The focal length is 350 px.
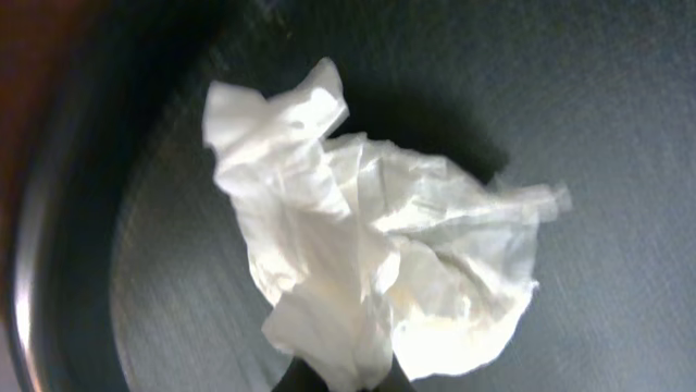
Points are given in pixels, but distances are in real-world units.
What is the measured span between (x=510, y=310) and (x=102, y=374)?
5.98 inches

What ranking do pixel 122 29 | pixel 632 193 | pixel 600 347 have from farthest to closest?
pixel 600 347 > pixel 632 193 > pixel 122 29

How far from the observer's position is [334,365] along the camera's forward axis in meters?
0.063

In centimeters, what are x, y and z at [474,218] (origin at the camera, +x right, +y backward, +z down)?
(3.8, -10.8, 0.7)

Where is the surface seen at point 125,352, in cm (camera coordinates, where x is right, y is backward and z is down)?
(-8.6, -13.4, 6.0)

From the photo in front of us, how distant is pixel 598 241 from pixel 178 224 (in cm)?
13.6

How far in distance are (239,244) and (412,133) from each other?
0.210 ft

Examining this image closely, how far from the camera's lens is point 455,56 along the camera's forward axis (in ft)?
0.289

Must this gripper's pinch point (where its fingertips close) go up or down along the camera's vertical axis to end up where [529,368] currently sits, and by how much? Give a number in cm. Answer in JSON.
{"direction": "down", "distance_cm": 3.6}

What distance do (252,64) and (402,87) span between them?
0.039 meters

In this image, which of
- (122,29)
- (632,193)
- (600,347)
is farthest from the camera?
(600,347)

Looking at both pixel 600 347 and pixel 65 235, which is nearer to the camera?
pixel 65 235

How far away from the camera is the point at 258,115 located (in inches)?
3.72

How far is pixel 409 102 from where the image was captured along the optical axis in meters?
0.093

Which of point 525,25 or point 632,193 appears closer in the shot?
point 525,25

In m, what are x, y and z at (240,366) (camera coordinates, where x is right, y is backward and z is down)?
(-0.042, -0.138, 0.067)

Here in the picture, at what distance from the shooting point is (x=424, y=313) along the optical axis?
0.109 m

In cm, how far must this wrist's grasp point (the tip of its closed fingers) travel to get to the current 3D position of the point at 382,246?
2.3

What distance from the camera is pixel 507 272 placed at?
0.115 meters

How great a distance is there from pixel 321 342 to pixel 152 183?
0.071m

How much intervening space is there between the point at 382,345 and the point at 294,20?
76 millimetres

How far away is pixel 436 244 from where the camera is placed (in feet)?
0.362

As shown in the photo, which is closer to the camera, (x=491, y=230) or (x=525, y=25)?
(x=525, y=25)

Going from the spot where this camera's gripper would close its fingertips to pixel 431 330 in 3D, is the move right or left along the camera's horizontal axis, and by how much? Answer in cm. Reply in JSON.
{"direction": "right", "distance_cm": 2.7}

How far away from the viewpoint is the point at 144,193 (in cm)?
10.7

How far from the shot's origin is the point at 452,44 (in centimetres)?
8.7

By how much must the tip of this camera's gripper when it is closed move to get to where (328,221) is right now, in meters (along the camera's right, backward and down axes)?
(-0.005, -0.003, -0.027)
